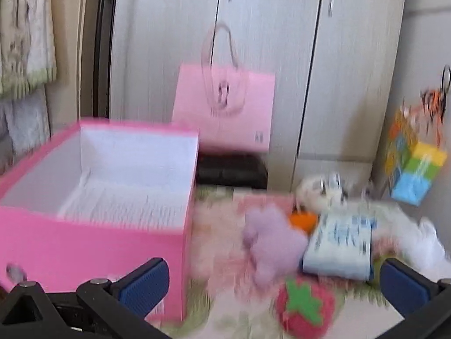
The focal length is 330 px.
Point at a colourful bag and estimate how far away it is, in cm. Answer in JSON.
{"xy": [415, 159], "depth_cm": 86.3}
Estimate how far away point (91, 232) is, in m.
0.23
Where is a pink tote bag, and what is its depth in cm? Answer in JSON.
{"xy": [227, 103], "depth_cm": 100.1}
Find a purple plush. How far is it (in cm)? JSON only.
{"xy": [276, 245], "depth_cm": 37.5}
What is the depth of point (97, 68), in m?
0.77
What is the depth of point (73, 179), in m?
0.45
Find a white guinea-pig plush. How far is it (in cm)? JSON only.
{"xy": [317, 193], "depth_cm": 47.4}
